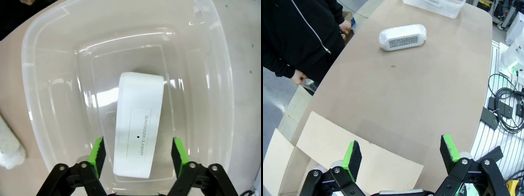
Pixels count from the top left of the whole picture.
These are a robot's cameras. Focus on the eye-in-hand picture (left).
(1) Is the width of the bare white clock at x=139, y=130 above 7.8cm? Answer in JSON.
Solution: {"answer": false}
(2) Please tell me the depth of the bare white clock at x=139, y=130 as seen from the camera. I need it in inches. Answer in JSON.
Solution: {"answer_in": 6.2}
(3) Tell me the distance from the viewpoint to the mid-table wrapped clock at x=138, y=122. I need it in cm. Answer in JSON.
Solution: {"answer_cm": 15.6}
